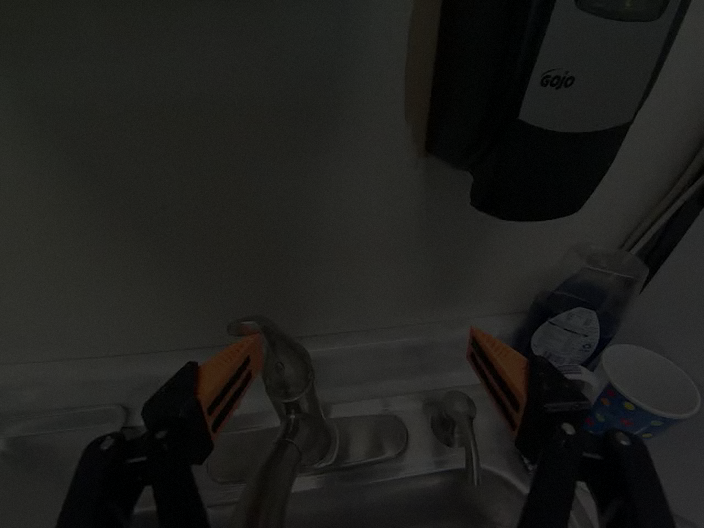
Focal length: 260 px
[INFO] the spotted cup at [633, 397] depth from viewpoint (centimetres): 25
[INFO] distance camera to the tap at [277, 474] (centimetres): 17
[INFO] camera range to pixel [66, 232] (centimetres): 24
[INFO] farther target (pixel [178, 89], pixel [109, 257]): pixel [109, 257]
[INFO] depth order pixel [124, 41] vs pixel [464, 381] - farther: pixel [464, 381]
